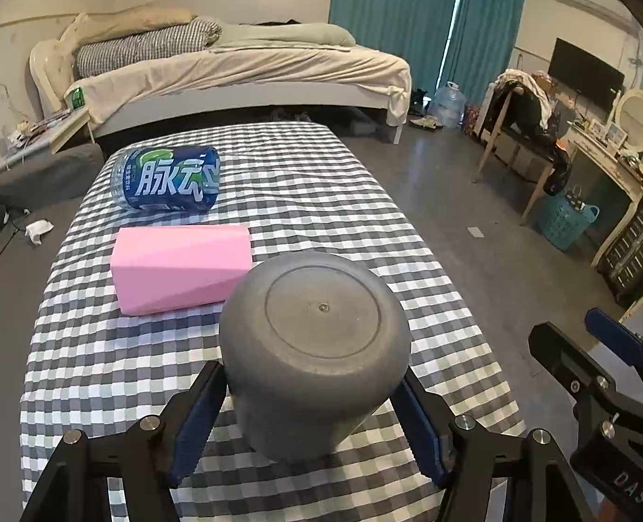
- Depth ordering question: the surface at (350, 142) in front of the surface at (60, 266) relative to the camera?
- No.
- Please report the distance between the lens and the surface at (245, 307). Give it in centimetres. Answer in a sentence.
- I'd estimate 8.5 centimeters.
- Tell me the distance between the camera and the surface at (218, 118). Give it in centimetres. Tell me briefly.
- About 162.3 centimeters.
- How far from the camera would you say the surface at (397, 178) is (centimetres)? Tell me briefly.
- Roughly 145.5 centimeters from the viewpoint.
